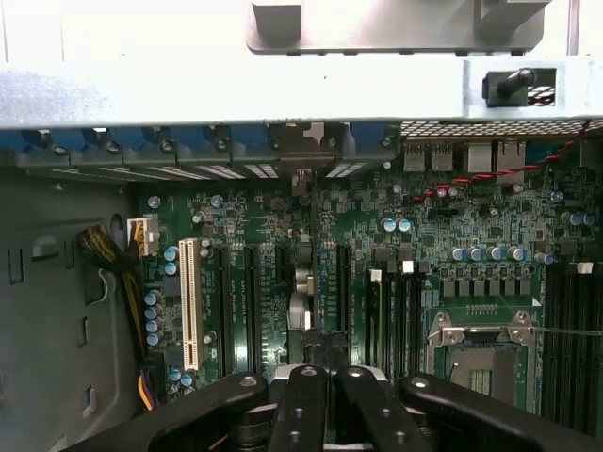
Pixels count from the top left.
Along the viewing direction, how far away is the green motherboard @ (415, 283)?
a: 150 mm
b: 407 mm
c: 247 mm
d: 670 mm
c: 247 mm
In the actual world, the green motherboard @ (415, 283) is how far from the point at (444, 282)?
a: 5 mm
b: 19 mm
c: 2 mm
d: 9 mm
b: 19 mm
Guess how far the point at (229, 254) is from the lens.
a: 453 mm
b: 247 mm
b: 247 mm
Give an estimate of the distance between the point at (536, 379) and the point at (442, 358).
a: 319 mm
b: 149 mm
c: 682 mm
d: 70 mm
d: 70 mm
